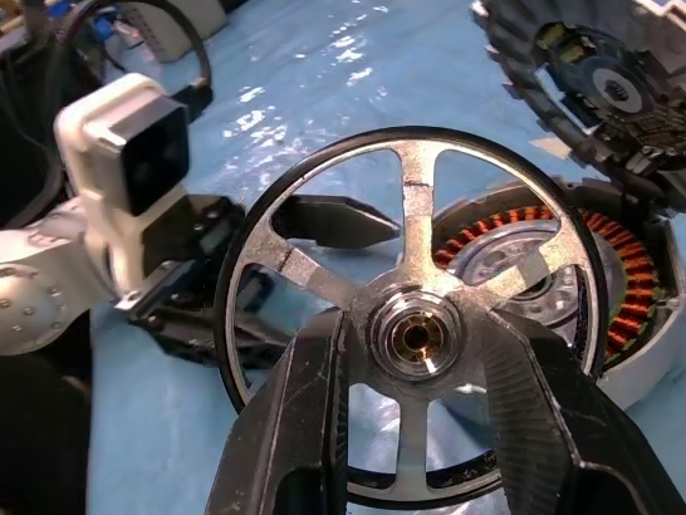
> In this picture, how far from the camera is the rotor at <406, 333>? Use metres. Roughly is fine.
0.10 m.
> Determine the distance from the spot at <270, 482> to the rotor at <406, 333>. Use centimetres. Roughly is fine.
5 cm.
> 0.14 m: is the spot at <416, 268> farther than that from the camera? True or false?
False.
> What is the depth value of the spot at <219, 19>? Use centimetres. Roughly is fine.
70 cm.
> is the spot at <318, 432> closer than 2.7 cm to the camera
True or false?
False.
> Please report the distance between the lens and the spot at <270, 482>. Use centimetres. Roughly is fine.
6 cm.
